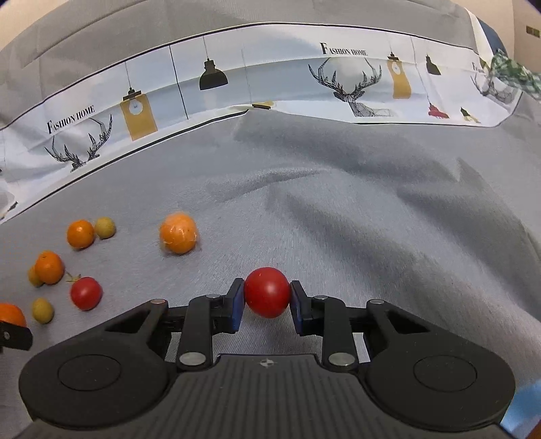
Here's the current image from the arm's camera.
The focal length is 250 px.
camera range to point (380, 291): 174 millimeters
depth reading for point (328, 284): 191 millimeters
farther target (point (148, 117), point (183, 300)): point (148, 117)
